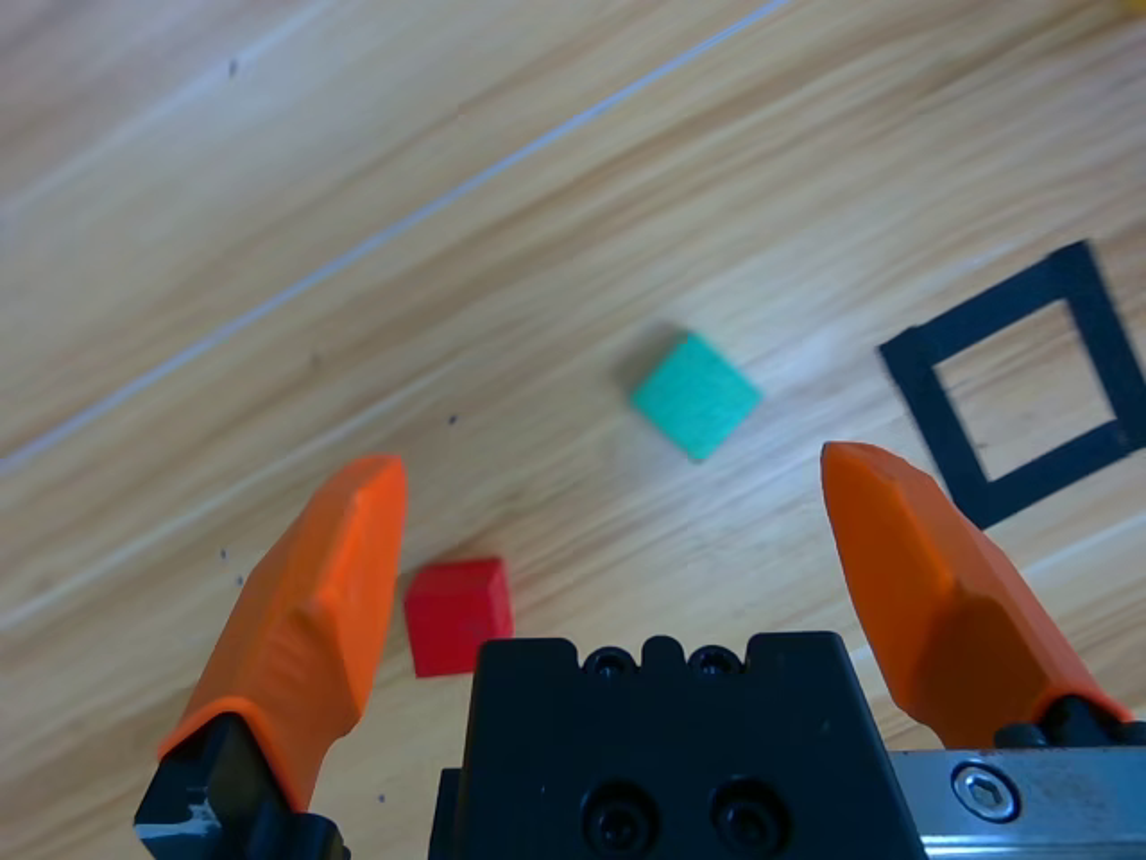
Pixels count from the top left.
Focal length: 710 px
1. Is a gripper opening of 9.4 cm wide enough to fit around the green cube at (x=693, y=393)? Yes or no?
Yes
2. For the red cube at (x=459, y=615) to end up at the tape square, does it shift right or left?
Right
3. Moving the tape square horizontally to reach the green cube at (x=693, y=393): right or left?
Left
